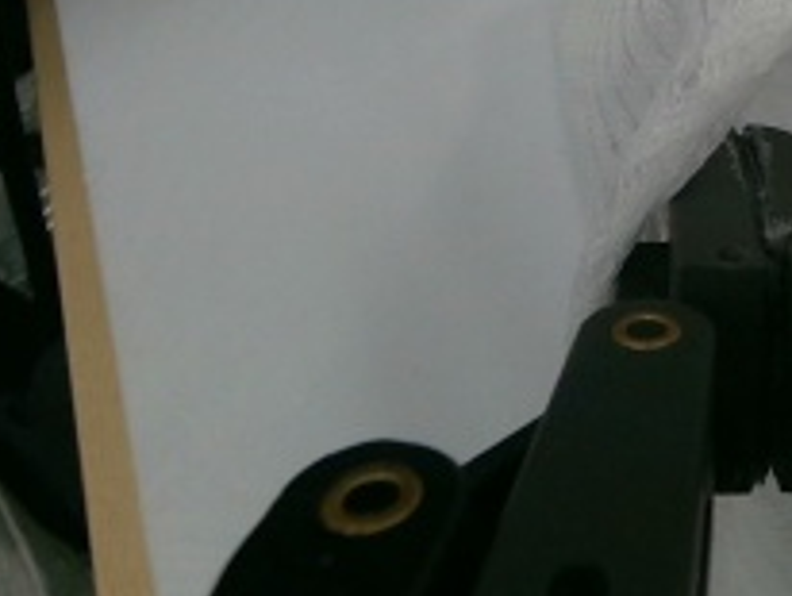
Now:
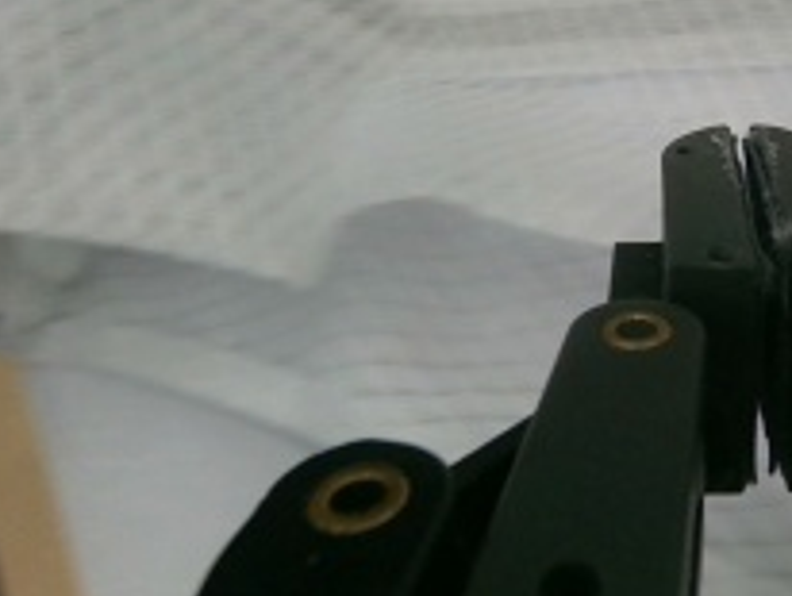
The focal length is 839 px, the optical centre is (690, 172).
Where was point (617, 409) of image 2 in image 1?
on the gripper
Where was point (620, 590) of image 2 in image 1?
on the gripper
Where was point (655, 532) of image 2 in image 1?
on the gripper
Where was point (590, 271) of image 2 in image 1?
hidden
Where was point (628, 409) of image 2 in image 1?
on the gripper
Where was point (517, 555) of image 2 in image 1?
on the gripper
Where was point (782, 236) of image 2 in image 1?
on the gripper
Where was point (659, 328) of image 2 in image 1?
on the gripper
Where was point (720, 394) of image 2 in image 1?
on the gripper
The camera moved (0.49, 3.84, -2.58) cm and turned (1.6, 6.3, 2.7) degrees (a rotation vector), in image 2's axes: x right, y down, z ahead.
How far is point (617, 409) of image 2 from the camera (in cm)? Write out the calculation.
Match in image 1: it moves with the camera, so can't triangulate
Depth by eye ≈ 6.3 cm
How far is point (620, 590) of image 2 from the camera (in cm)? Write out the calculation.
Match in image 1: it moves with the camera, so can't triangulate
Depth by eye ≈ 4.8 cm
